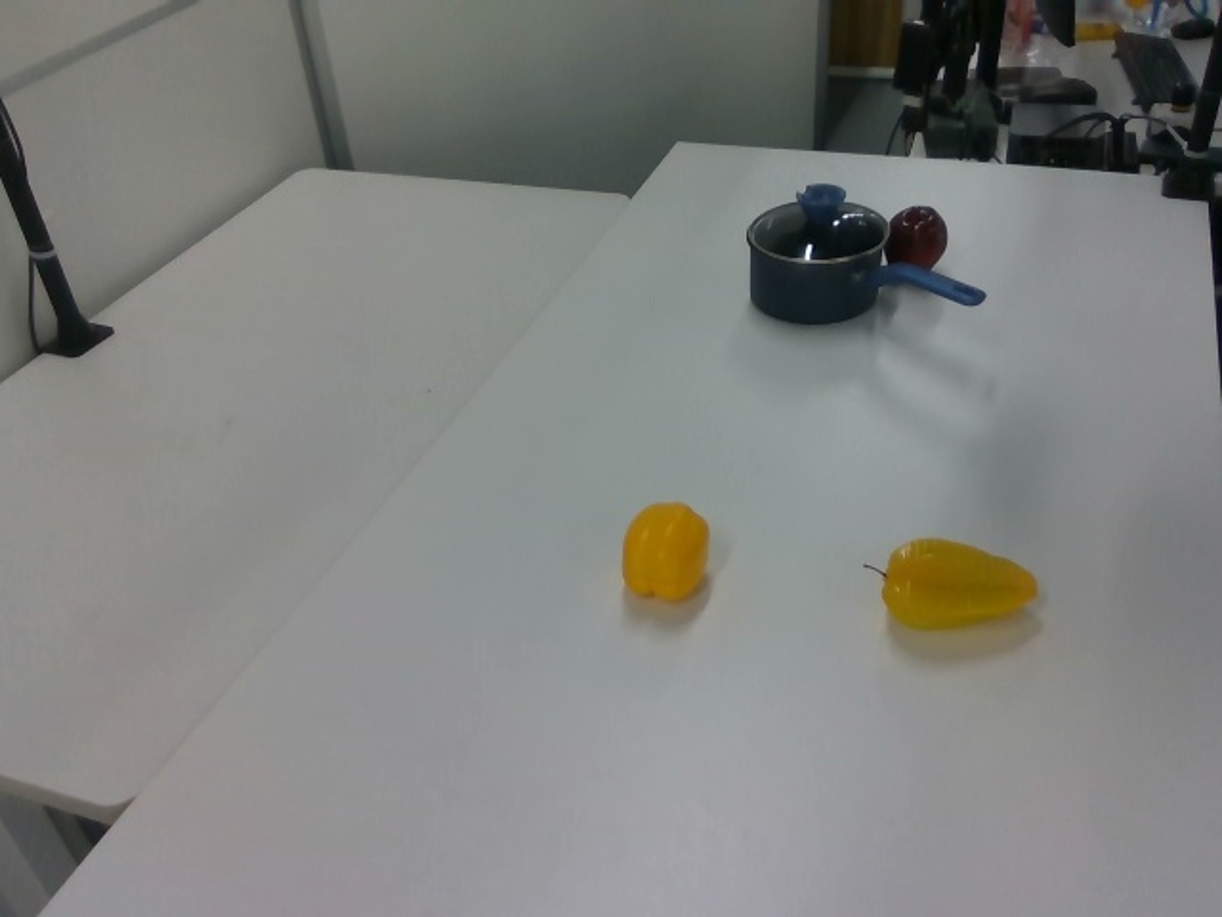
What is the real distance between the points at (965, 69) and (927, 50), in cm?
12.4
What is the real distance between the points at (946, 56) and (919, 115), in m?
0.054
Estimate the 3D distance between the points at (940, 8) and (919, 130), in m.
0.107
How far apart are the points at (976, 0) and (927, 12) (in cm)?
9.4
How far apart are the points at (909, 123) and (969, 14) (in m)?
0.105
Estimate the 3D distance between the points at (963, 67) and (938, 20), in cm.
10.9
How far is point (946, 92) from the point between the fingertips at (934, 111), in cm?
4.3
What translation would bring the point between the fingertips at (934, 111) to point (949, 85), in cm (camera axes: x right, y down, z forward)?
2.1, -3.2, 2.2
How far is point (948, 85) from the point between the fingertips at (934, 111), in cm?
4.4
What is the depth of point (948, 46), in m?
1.024
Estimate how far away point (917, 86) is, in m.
1.016
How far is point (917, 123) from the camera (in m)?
1.054
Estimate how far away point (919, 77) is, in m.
1.011
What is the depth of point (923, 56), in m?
1.001
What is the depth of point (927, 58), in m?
1.005
